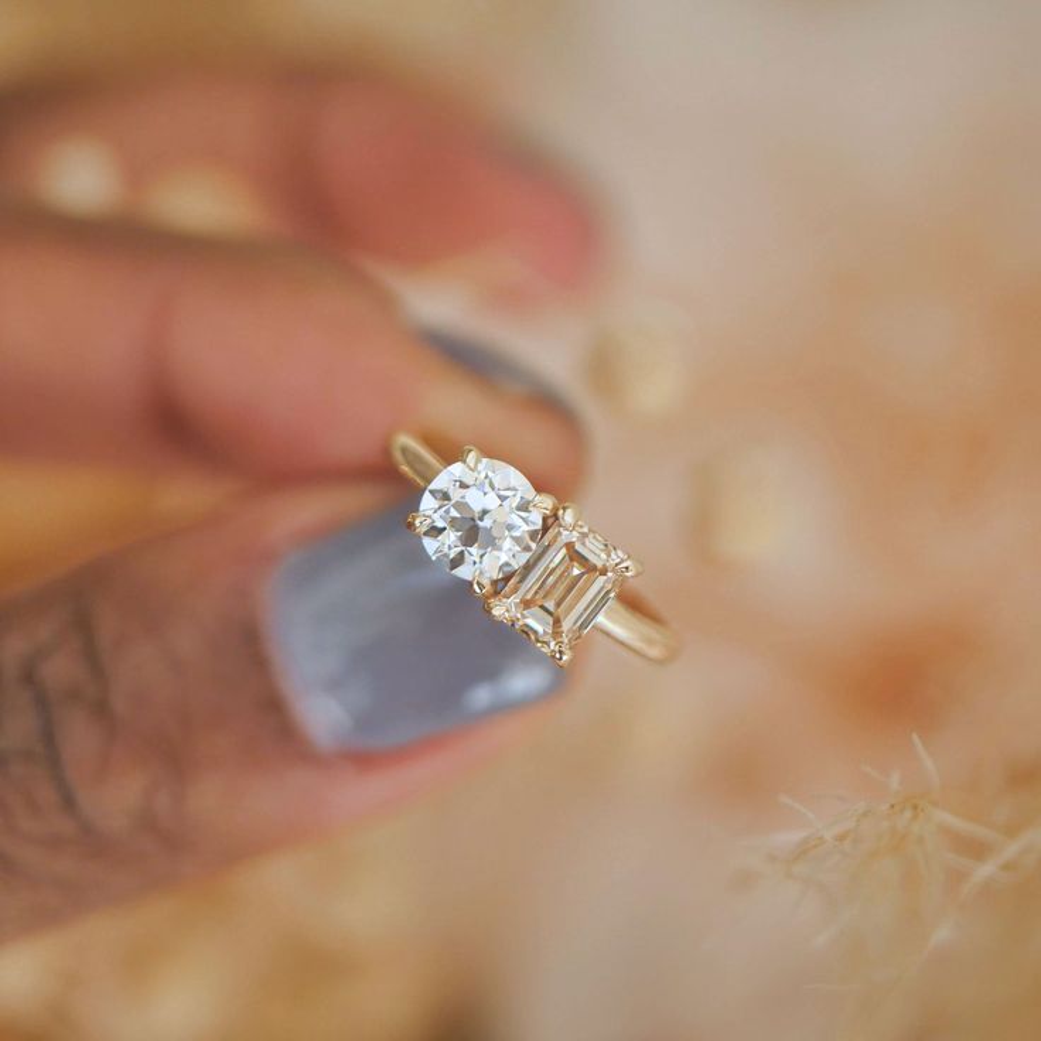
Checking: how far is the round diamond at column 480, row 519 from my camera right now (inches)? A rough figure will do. 4 inches or so.
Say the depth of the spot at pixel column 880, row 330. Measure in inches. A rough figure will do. Close to 6 inches.
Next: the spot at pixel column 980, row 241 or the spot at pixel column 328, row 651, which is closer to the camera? I'd say the spot at pixel column 328, row 651.
